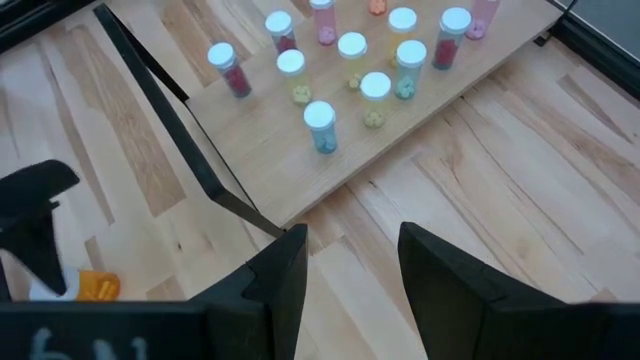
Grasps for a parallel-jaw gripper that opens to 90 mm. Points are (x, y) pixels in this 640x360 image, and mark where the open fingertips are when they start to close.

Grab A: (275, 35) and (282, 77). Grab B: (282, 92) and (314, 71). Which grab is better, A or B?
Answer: B

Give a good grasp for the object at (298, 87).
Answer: [[280, 93], [311, 65]]

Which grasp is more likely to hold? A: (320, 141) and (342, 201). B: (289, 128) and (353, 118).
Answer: B

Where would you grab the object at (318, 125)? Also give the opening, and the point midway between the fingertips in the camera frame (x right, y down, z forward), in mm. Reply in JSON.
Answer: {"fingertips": [[298, 136], [346, 124]], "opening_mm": 48, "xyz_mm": [-3, -48, 313]}

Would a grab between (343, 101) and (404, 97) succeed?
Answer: Yes

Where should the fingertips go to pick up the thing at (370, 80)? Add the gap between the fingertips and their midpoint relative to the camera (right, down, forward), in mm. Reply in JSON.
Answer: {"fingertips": [[349, 102], [398, 103]], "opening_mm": 47, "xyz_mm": [47, -75, 316]}

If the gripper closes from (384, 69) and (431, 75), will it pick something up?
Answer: Yes

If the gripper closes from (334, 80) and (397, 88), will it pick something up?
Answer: No

